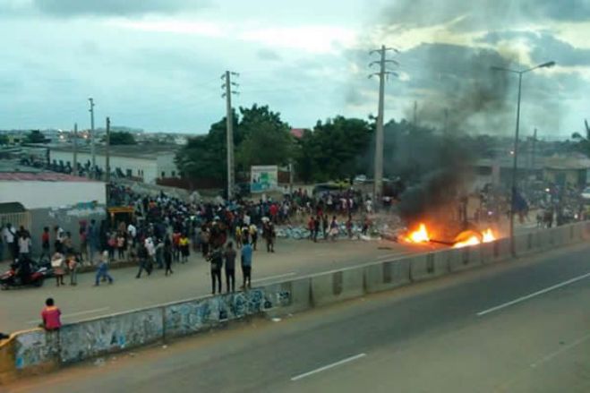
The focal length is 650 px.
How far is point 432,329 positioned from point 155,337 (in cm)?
641

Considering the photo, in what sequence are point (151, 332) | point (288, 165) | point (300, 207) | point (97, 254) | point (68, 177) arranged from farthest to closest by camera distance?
point (288, 165)
point (300, 207)
point (68, 177)
point (97, 254)
point (151, 332)

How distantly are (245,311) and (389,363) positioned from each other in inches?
167

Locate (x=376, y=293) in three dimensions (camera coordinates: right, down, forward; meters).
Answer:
(2.47, 2.93, 19.64)

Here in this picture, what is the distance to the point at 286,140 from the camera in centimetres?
5912

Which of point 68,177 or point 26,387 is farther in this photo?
point 68,177

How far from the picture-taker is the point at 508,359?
516 inches

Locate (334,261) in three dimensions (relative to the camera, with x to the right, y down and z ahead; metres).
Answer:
(1.54, 2.55, 25.30)

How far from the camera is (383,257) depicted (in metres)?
27.0

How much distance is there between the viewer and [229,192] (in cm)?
3794

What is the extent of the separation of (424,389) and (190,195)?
37453 mm

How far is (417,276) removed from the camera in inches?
854

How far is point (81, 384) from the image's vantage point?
11.5 metres

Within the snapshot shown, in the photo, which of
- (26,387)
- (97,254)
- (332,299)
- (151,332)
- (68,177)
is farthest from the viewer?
(68,177)

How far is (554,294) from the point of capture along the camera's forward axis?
19953 millimetres

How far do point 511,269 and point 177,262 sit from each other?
1273 cm

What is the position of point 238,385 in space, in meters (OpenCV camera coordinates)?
(-0.98, 3.28, 11.24)

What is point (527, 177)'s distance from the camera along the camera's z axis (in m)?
64.3

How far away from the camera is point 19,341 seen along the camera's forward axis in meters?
11.7

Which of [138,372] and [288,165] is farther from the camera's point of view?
[288,165]

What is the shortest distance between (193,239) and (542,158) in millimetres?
59763

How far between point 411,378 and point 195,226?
16.8m

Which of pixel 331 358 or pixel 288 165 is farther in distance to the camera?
pixel 288 165
